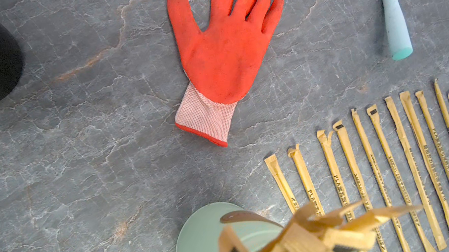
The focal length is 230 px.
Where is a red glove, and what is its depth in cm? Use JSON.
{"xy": [221, 53], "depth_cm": 27.6}
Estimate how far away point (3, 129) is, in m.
0.229
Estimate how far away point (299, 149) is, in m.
0.305
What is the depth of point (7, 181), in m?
0.227
